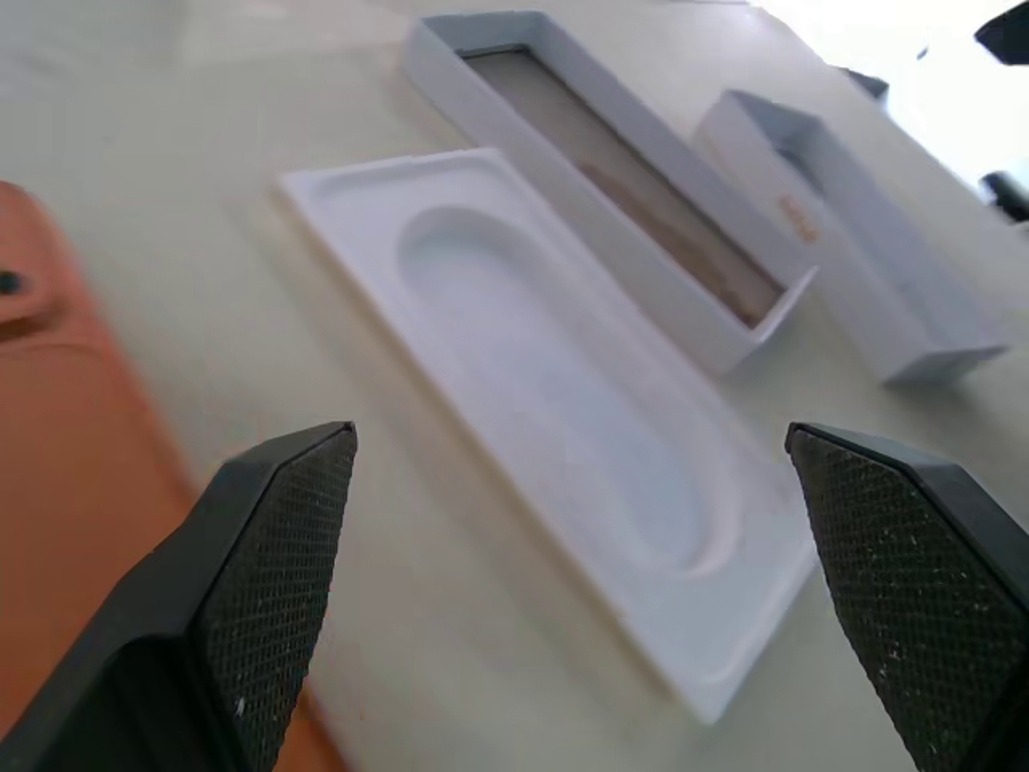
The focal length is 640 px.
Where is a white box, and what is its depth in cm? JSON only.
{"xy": [912, 320], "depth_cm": 31.1}
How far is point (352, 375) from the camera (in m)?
0.168
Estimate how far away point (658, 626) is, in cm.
16.7
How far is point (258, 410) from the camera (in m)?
0.149
